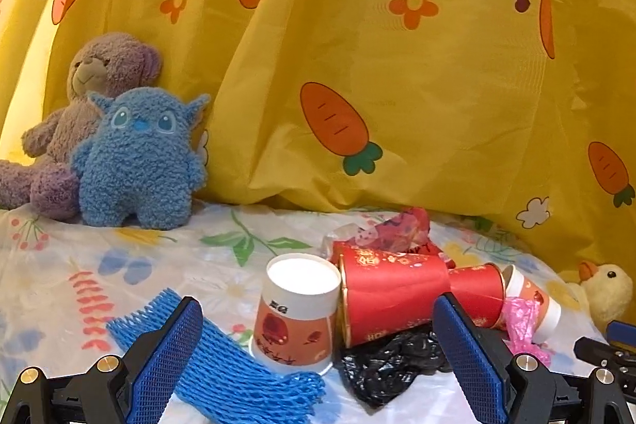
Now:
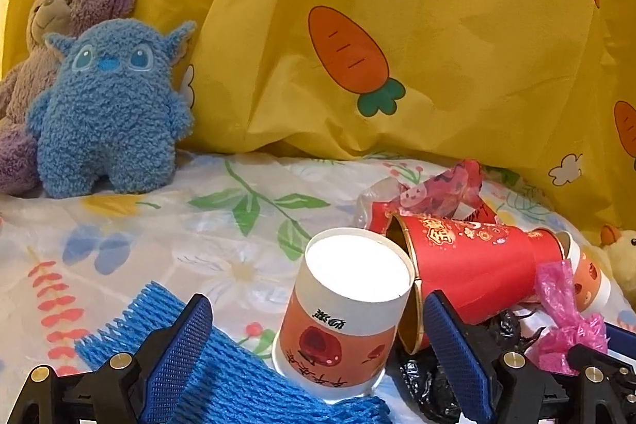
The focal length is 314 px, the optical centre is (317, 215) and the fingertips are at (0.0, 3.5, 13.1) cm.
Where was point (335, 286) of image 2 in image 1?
[282, 285]
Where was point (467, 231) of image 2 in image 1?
[390, 258]
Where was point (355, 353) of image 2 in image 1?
[298, 334]
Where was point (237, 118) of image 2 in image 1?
[241, 175]
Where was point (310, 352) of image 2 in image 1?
[269, 334]
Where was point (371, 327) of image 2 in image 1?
[307, 315]
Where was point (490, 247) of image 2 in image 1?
[407, 269]
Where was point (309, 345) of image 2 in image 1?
[268, 328]
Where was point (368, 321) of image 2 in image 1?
[304, 309]
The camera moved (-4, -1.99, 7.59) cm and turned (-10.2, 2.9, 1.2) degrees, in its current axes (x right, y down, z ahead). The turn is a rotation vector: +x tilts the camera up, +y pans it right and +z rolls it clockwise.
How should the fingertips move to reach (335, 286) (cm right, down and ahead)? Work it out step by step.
Match in image 1: (282, 285)
Lens distortion: small
With the camera's turn undone = (282, 285) rotated by (10.2, -2.9, -1.2) degrees = (268, 229)
Disparity in x = 268 - 335 = -67 px
Pixels from centre = 268 - 317 = -49 px
Depth = (focal length · move right - pixels from centre · move ahead) / disparity = (314 · (-4) - (-49) · 7.59) / (-67) = (-1256 - (-371.91)) / (-67) = -884.09 / (-67) = 13.2 cm
Right of the camera = (x - centre x) · depth / focal length = (335 - 317) · 13.2 / 314 = 0.8 cm
Down from the camera = (y - centre y) · depth / focal length = (286 - 215) · 13.2 / 314 = 3.0 cm
From the fingertips = (right, down, depth) - fingertips = (0.8, 3.0, 13.2) - (0.0, 3.5, 13.1) = (0.8, -0.5, 0.1) cm
Between the fingers? yes
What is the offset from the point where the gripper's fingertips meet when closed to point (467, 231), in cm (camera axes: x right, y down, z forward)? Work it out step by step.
Match in image 1: (390, 258)
Lens distortion: too large to triangulate
Depth by eye ≈ 16.2 cm
Right of the camera ≈ 8.5 cm
Down from the camera ≈ 0.9 cm
From the fingertips = (right, down, depth) - fingertips = (8.5, 0.9, 16.2) - (0.0, 3.5, 13.1) = (8.5, -2.6, 3.1) cm
Between the fingers? no
